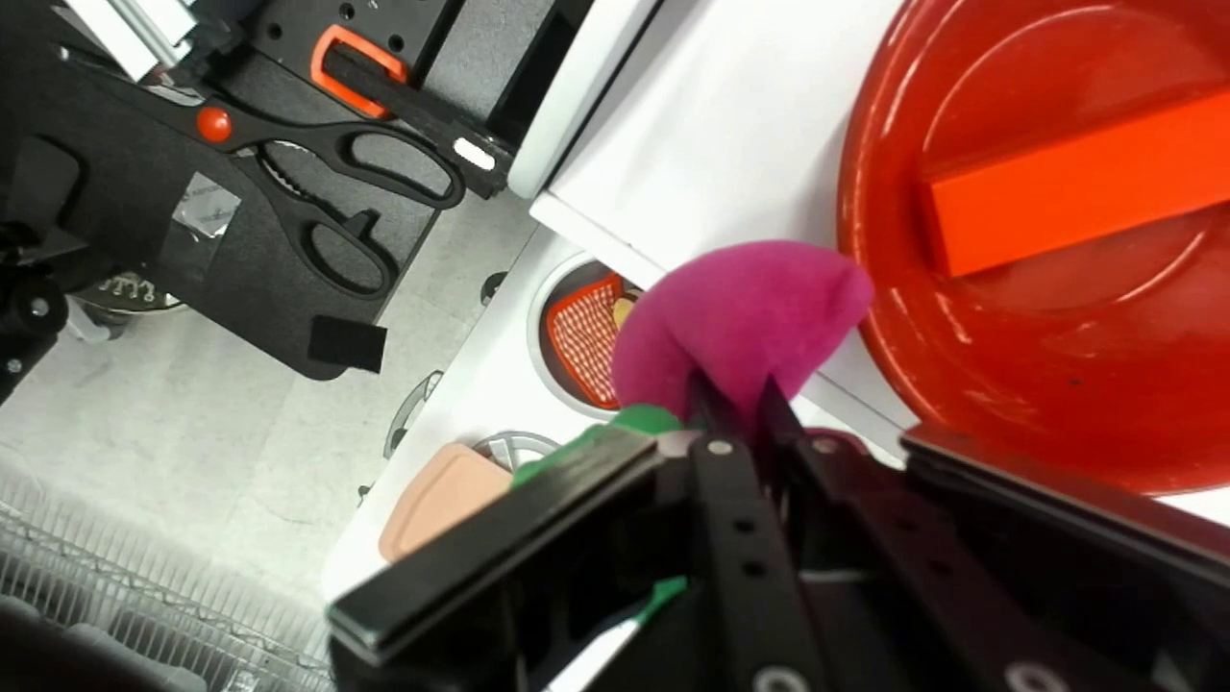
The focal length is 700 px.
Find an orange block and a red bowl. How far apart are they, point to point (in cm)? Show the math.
Orange block: at (1076, 184), depth ≈ 18.3 cm
Red bowl: at (1068, 403), depth ≈ 20.0 cm
Gap across the image ≈ 5.9 cm
Depth gap = 20.0 − 18.3 = 1.7 cm
Distance = √(gap across the image² + depth gap²) = √(5.9² + 1.7²) = 6.1 cm
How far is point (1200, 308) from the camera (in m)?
0.196
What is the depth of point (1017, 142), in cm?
19.4
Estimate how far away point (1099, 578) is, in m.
0.101
